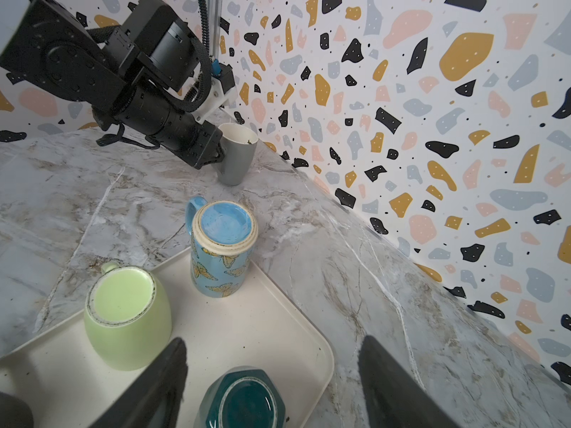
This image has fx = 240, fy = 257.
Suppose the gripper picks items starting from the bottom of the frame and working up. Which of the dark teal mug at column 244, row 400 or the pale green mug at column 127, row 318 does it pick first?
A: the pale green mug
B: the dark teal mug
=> B
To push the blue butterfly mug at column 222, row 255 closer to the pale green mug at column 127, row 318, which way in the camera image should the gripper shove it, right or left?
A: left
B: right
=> A
